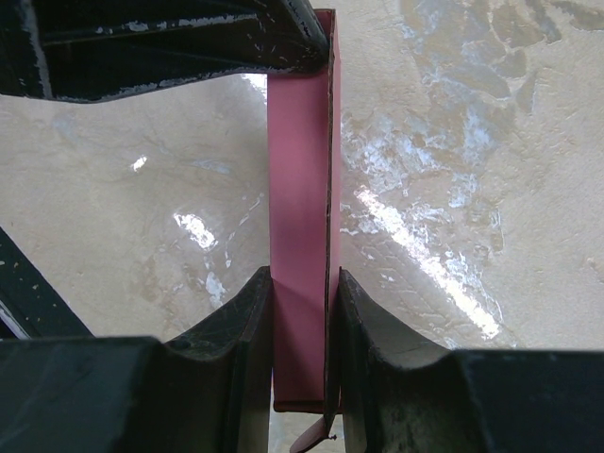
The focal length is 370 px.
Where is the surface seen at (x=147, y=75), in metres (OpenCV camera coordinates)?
(-0.042, -0.041, 0.097)

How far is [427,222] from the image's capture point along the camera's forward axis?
0.206 meters

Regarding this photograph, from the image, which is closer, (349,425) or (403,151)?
(349,425)

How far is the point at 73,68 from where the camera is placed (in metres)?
0.086

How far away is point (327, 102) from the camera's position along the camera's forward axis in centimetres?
12.4

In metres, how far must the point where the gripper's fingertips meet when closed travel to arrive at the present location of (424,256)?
0.086

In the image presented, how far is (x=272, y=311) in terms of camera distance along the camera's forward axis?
11.9 cm

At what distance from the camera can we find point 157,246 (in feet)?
0.703

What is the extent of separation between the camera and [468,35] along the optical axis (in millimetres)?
207

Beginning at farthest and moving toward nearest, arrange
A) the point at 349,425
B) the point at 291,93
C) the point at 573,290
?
the point at 573,290, the point at 291,93, the point at 349,425

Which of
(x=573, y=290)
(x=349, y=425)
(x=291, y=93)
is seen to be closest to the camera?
(x=349, y=425)

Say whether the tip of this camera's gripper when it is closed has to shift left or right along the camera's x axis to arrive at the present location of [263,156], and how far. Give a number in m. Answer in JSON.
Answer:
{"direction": "left", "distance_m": 0.025}

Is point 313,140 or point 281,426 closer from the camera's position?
point 313,140

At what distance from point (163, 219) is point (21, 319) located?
0.107 metres

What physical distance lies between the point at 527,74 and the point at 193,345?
0.225 metres

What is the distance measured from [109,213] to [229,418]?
0.624ft

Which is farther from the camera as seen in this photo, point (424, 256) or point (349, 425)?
point (424, 256)

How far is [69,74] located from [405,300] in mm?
179

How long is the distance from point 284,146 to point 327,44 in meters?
0.035

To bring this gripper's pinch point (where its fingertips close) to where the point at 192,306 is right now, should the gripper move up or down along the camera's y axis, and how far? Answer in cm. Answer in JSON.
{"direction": "down", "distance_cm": 2.4}

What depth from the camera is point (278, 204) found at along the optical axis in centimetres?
12.9

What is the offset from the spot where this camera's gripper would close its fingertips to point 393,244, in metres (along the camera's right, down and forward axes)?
(0.048, -0.011, 0.058)

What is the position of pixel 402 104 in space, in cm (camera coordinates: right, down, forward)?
(5.2, -7.2, 20.8)

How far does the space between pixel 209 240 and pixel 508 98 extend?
186 millimetres

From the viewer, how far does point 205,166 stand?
214 mm

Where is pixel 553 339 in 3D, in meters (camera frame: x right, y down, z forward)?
(0.134, 0.059, 0.201)

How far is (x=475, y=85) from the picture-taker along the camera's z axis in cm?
20.6
